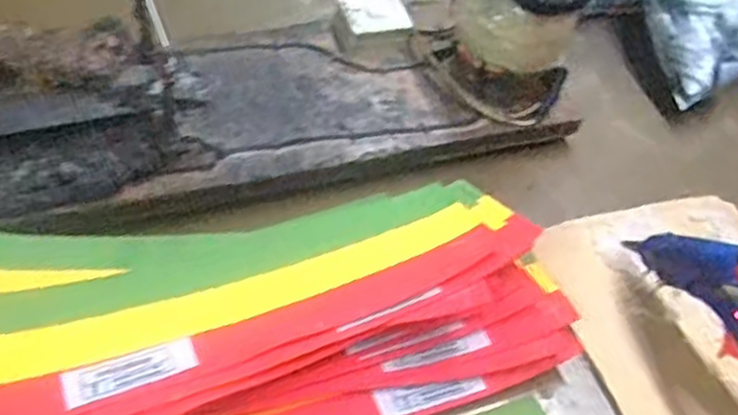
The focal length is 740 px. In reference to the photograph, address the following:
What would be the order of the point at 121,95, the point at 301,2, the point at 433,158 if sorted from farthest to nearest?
the point at 301,2 > the point at 433,158 > the point at 121,95

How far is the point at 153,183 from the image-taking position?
438 mm

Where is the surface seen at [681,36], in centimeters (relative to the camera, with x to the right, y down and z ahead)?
(23.7, -12.9, 56.9)

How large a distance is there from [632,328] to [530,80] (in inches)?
7.18

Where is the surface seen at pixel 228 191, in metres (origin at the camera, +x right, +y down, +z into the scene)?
(-0.085, -0.010, 0.451)

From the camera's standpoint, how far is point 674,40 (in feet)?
1.88

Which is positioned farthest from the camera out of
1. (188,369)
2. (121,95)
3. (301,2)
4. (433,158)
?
(301,2)

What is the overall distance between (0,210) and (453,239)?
253 mm

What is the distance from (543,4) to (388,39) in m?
0.13

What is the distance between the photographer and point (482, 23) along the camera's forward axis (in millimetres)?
488

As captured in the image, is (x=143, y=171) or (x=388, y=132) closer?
(x=143, y=171)

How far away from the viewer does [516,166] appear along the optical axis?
51.3cm

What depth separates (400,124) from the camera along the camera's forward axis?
49.6 centimetres

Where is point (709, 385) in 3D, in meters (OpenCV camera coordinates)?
(0.188, 0.099, 0.416)

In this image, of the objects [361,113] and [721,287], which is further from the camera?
[361,113]

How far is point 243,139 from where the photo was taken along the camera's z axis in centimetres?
47.7

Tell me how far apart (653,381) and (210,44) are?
1.207 ft

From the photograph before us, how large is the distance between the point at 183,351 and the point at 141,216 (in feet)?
0.34

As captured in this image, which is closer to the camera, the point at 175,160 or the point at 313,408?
the point at 313,408

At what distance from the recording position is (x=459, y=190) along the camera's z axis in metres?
0.46

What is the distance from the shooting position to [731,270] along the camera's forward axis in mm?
382

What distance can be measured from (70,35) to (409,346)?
0.906ft

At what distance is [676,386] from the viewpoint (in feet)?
1.36
